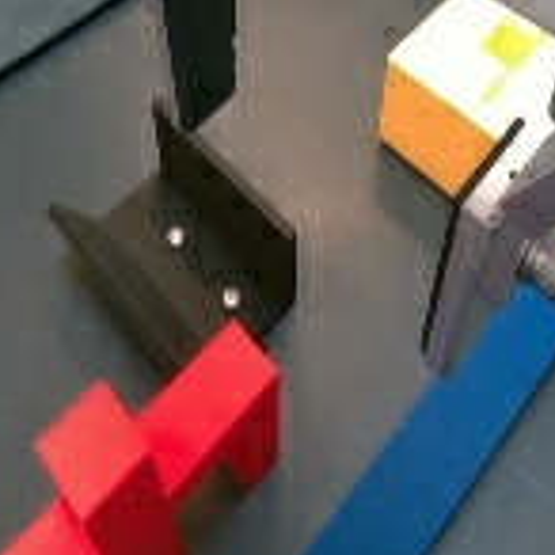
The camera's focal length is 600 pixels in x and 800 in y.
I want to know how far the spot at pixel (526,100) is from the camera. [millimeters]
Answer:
about 371 mm
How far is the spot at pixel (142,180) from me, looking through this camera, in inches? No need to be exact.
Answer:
about 16 in
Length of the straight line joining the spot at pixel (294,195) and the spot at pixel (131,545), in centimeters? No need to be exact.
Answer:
about 22 cm
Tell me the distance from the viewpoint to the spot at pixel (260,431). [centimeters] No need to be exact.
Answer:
about 28 cm
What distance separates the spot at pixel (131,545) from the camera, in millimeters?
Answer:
about 228 mm
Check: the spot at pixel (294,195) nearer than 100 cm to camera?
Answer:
yes
